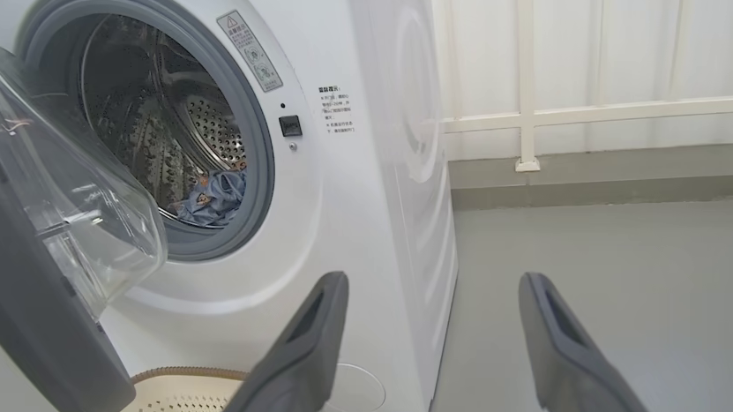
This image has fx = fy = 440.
Tell me if the point at (384, 86) is beyond 80 cm from the camera. Reply YES or NO.
NO.
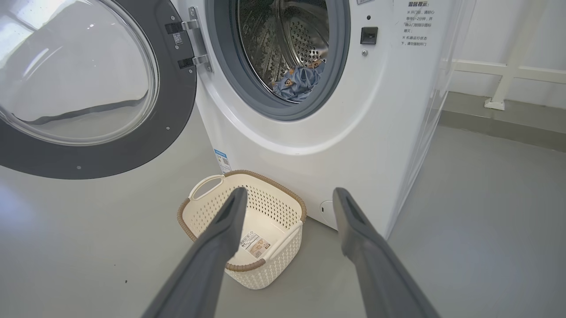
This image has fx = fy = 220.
Tell me if the light blue printed clothes located at (298, 81) is beyond 100 cm from the camera. Reply YES or NO.
NO.
